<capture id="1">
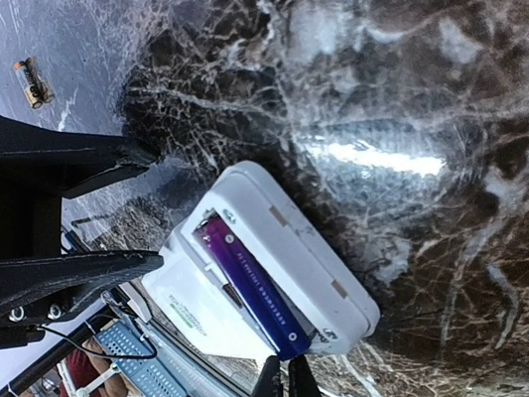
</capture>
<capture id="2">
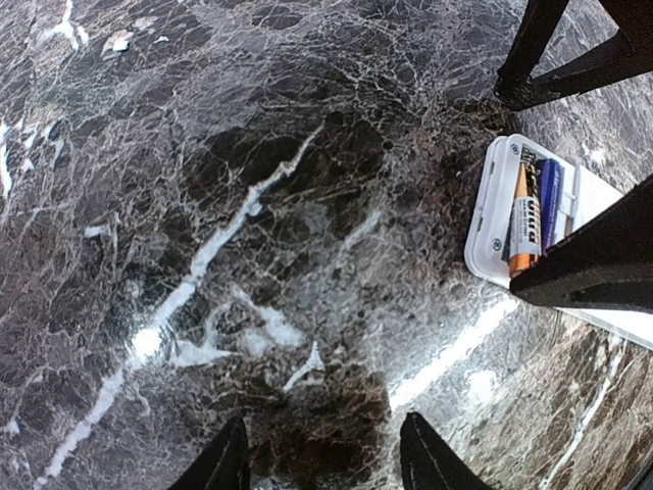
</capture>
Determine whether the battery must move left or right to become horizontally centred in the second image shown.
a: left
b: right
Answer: a
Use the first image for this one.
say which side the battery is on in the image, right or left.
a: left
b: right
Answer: a
